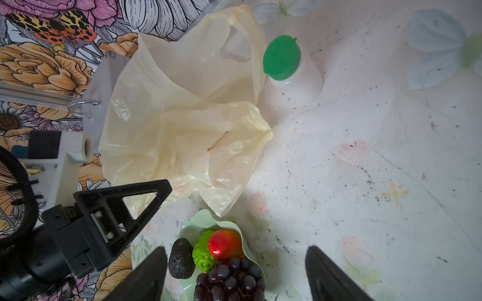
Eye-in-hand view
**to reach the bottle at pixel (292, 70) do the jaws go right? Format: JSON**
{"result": true}

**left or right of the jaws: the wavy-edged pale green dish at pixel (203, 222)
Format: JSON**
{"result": "left"}

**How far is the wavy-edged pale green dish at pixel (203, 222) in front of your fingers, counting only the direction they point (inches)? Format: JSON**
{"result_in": 8.0}

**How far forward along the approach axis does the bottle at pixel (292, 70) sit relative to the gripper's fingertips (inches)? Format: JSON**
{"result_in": 5.7}

